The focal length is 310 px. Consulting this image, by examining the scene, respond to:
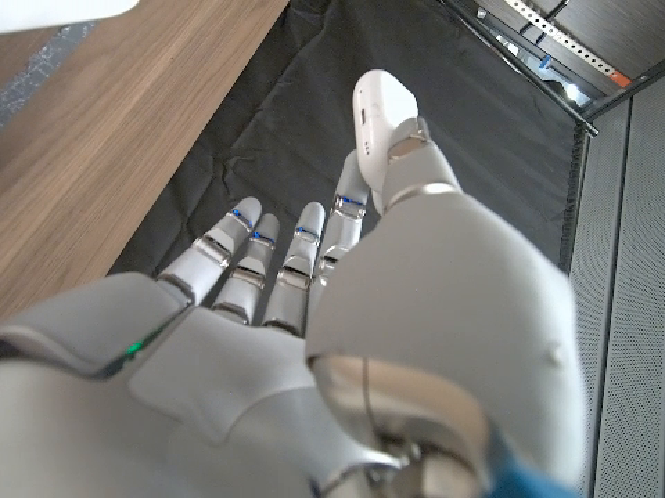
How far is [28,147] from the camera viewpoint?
211 millimetres

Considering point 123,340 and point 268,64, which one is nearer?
point 123,340

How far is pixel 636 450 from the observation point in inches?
40.66

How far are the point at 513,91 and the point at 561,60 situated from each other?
4.331 feet

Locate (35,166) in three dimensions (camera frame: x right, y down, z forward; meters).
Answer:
(-0.234, -0.060, 0.223)

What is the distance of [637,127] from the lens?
1.64 meters

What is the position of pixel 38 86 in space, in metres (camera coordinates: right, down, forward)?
(-0.206, -0.105, 0.200)

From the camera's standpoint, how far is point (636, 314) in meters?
1.22

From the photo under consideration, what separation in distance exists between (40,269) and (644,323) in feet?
5.50

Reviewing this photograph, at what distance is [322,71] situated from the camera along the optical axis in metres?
0.65

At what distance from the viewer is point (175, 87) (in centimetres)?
36.6

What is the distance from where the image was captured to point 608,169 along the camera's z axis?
1631mm

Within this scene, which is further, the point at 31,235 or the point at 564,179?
the point at 564,179

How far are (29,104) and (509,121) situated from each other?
95.9 centimetres

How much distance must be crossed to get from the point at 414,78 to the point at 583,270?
123.2cm

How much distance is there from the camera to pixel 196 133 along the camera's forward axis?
18.72 inches

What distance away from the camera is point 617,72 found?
178.7 cm

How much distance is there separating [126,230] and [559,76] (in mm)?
2329

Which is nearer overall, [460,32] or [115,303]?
[115,303]

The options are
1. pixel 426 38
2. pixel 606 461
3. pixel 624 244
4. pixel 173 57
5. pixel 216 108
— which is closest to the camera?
pixel 173 57

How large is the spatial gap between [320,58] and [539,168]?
618mm

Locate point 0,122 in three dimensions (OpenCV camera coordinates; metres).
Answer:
(-0.218, -0.077, 0.185)

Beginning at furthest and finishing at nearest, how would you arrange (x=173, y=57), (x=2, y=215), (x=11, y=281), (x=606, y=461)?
1. (x=606, y=461)
2. (x=173, y=57)
3. (x=11, y=281)
4. (x=2, y=215)
